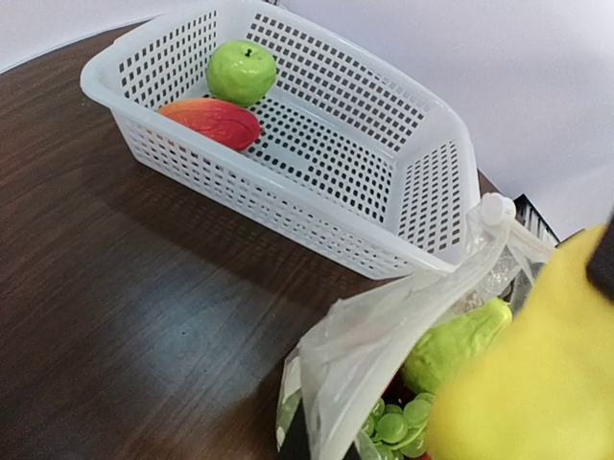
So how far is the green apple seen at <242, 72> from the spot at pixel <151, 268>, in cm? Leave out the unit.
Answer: 21.2
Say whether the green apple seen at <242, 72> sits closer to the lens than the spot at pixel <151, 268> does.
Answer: No.
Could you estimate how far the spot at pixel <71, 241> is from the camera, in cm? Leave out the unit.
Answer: 21.5
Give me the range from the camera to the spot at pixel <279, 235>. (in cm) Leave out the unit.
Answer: 30.3
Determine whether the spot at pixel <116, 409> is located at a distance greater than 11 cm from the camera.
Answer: Yes.
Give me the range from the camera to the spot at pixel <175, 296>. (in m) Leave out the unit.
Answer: 0.235
